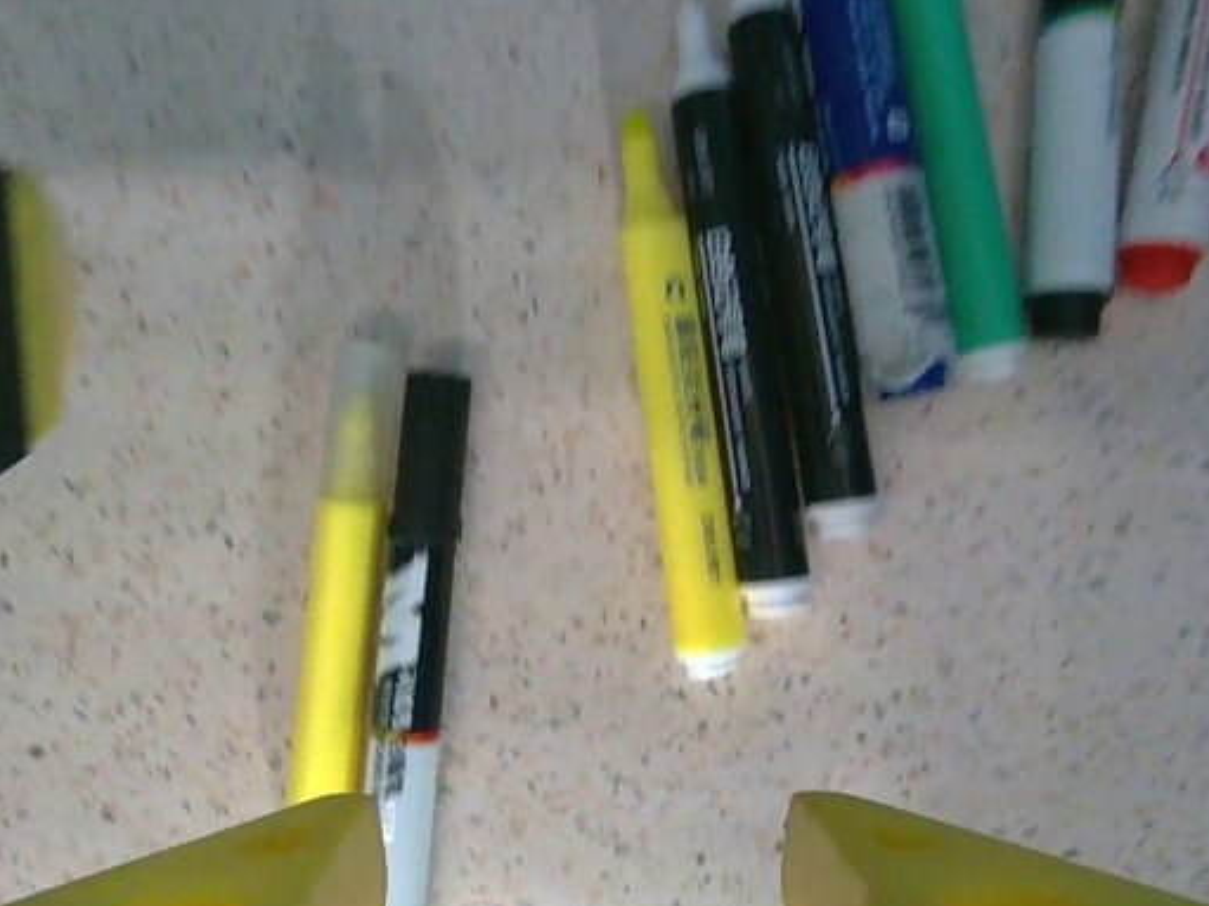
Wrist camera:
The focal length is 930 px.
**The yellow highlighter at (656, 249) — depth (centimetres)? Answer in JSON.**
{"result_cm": 19.6}

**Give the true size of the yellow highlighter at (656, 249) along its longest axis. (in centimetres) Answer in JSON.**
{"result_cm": 12.4}

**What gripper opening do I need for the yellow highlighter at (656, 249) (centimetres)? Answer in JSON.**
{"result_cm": 1.5}

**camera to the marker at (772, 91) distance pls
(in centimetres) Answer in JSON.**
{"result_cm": 19.4}

